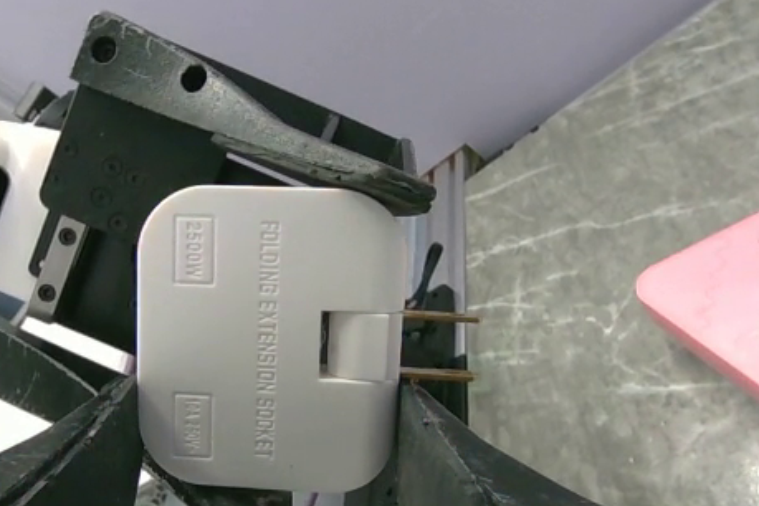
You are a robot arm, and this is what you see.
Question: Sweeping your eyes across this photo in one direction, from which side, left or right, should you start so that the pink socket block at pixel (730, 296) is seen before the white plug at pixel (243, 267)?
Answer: right

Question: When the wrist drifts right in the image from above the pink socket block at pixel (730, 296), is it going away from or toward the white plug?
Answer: away from

